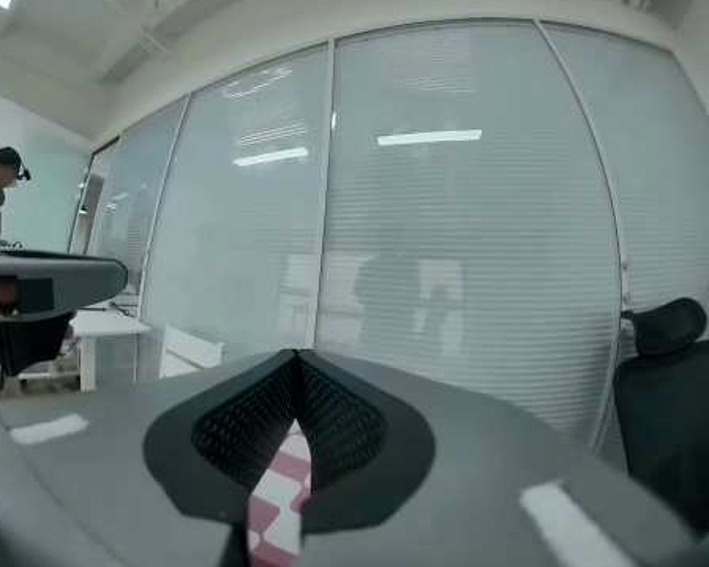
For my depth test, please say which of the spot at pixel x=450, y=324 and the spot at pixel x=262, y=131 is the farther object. the spot at pixel x=262, y=131
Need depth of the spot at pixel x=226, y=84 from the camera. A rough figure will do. 977 millimeters
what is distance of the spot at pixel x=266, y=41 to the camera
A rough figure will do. 915 millimeters
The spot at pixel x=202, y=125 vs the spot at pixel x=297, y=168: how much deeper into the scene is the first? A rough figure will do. 142 millimeters
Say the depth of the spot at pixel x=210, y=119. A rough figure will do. 987 millimeters
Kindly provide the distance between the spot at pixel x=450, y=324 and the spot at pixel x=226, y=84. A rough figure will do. 1673 millimeters
